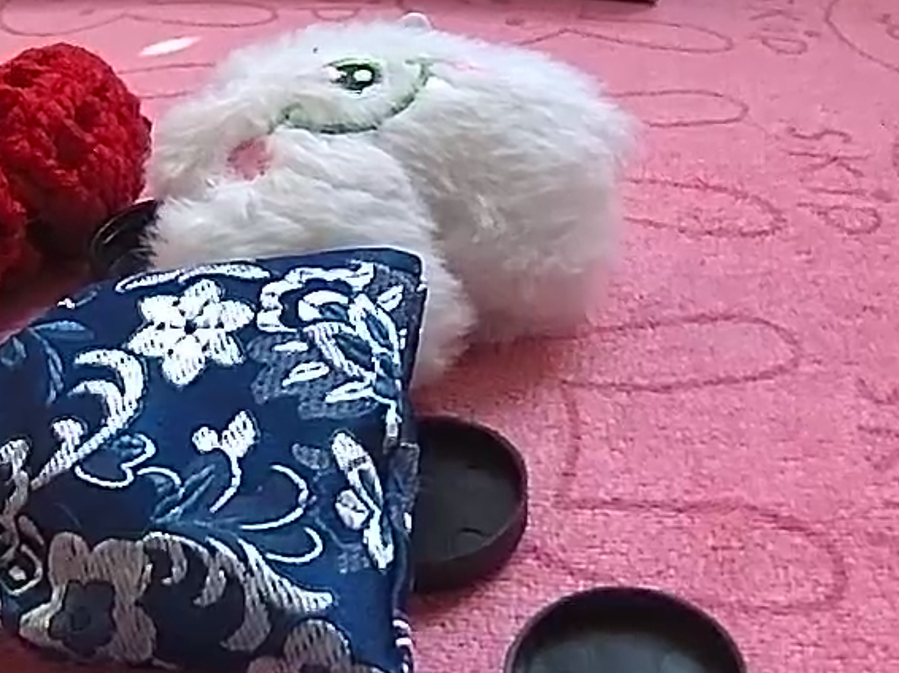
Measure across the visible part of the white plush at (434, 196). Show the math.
Physical span ≈ 8.3 cm
Endpoints: (199, 95), (609, 271)
Span in pixels = √((609 − 199)² + (271 − 95)²) = 446 px
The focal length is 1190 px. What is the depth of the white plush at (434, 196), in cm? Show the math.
Depth = focal length × physical span ÷ span in pixels = 1190 × 8.3 ÷ 446 = 22.1 cm
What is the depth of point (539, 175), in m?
0.208
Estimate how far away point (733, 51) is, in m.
0.338
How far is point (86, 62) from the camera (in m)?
0.228
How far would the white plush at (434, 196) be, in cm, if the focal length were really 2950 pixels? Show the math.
Depth = focal length × physical span ÷ span in pixels = 2950 × 8.3 ÷ 446 = 54.9 cm
